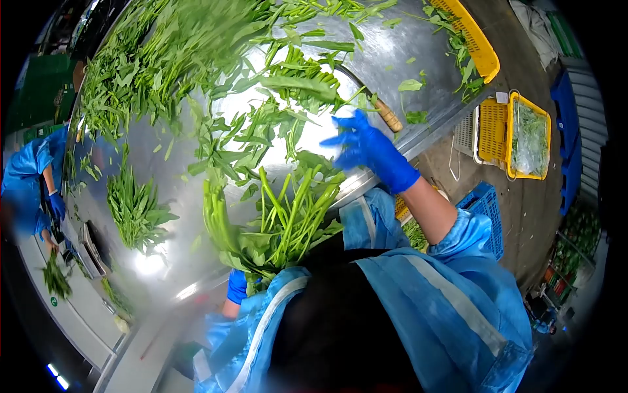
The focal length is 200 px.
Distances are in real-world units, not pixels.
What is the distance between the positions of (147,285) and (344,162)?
985 mm

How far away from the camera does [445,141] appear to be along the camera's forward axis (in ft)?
3.886

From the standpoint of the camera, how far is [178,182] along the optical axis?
489 mm

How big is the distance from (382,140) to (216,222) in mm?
251

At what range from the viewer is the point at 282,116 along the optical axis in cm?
39.8

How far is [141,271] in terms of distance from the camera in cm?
63.9

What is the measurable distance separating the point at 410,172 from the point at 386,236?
13.8 centimetres

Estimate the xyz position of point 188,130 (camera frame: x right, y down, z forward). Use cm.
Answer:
(-30.5, -16.0, 43.8)

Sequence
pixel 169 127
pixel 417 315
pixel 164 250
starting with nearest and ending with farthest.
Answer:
pixel 417 315
pixel 169 127
pixel 164 250

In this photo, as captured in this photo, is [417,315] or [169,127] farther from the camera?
[169,127]

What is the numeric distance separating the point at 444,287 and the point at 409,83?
17.14 inches

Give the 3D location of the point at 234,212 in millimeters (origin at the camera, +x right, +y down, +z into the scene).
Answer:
(-191, 54, 505)

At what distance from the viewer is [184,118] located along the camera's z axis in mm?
435

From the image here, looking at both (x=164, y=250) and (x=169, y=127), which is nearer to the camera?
(x=169, y=127)

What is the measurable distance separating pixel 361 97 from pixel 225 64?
1.087 ft

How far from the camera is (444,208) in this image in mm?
261

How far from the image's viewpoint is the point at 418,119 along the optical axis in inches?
15.91

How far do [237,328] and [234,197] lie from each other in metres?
0.325

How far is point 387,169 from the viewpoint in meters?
0.277

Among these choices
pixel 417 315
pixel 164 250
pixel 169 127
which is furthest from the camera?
pixel 164 250

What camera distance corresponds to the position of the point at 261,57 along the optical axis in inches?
15.04

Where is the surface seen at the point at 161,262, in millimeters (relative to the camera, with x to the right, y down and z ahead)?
(-555, 266, 585)
